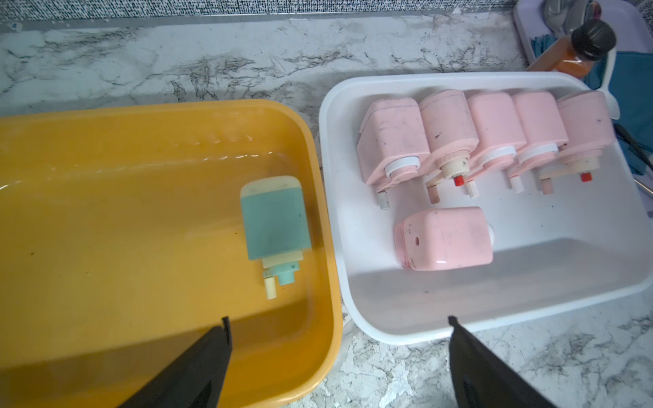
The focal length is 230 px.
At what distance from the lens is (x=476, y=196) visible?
0.960 ft

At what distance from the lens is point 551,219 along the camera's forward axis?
0.313 meters

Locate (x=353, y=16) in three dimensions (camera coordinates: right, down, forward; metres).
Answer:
(0.030, -0.274, 0.347)

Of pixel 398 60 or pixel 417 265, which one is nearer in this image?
pixel 417 265

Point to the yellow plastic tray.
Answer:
(106, 114)

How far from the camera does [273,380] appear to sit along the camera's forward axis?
7.39 inches

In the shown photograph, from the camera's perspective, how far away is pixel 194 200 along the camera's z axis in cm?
25.5

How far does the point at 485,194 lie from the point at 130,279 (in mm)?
425

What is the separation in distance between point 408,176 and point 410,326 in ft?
0.440

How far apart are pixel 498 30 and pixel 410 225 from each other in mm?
380

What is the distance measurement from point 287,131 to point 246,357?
0.219 m

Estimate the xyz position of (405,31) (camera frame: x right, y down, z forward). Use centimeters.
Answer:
(11.1, -25.7, 35.3)

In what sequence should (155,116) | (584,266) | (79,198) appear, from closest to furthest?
1. (155,116)
2. (79,198)
3. (584,266)

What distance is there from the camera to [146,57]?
0.950 ft

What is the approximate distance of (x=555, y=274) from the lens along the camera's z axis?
0.973ft

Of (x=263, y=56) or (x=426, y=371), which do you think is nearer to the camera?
(x=426, y=371)

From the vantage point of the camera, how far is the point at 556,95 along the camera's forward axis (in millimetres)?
286

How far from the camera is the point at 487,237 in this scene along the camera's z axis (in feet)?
0.691
